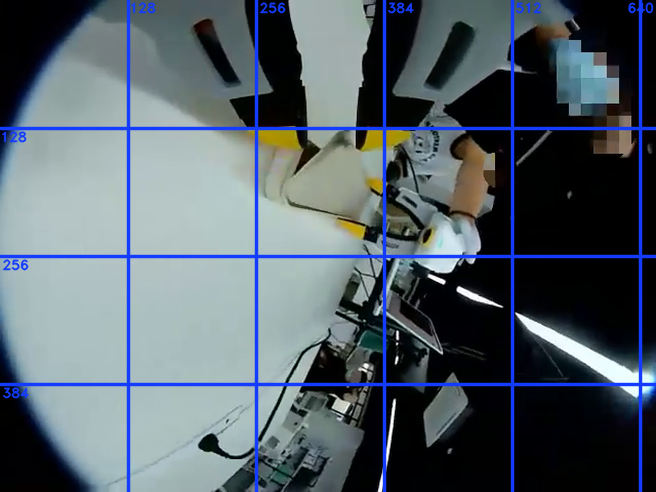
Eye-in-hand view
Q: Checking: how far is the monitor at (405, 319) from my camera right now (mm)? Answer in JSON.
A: {"estimate_mm": 634}
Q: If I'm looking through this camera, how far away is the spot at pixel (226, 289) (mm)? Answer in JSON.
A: {"estimate_mm": 152}
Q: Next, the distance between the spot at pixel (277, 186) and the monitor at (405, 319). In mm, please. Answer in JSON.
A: {"estimate_mm": 627}
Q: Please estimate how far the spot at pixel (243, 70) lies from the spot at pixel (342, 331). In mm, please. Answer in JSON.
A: {"estimate_mm": 2124}
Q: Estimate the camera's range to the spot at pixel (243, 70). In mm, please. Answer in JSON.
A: {"estimate_mm": 44}
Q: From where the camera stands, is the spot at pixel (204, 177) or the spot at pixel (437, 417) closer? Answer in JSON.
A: {"estimate": "spot at pixel (204, 177)"}
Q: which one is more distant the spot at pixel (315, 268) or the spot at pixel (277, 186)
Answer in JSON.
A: {"estimate": "spot at pixel (315, 268)"}
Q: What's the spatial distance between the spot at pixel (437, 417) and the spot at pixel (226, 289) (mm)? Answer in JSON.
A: {"estimate_mm": 3440}
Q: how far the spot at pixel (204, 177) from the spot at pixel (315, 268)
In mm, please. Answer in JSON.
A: {"estimate_mm": 241}
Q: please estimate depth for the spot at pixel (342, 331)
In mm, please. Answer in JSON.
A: {"estimate_mm": 1973}
